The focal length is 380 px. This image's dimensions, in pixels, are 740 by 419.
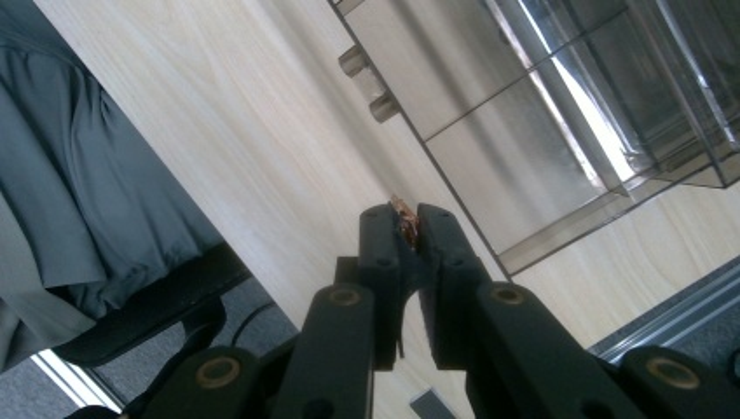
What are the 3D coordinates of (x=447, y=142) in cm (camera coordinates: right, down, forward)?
(5.2, -4.4, 25.1)

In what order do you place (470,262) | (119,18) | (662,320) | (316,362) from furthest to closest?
(662,320) > (119,18) > (470,262) > (316,362)

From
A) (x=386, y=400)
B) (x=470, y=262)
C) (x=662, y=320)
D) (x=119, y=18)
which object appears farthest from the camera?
(x=662, y=320)

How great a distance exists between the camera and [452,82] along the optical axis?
0.245 metres

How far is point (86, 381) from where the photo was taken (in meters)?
0.923

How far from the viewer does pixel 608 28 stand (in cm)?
23.7

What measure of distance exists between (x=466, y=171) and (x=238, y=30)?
175 mm

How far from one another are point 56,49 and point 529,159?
0.382m

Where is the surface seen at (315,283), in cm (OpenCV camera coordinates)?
(-3.8, 5.3, 26.9)

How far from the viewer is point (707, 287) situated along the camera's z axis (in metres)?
0.883

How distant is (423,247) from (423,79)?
17.5 cm

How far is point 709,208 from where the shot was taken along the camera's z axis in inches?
10.07

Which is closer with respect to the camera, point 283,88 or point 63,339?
point 283,88

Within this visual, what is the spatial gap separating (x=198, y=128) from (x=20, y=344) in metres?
0.304

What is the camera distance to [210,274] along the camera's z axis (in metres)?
0.415

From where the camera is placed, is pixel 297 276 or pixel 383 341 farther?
pixel 297 276

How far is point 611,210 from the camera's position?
6.79 inches

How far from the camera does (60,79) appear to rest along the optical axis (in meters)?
0.305

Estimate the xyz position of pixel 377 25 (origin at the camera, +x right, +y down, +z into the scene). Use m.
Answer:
(0.005, -0.117, 0.240)

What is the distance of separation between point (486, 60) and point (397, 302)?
0.209 meters

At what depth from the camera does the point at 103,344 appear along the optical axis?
0.445 m

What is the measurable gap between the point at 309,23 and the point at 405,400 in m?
0.275
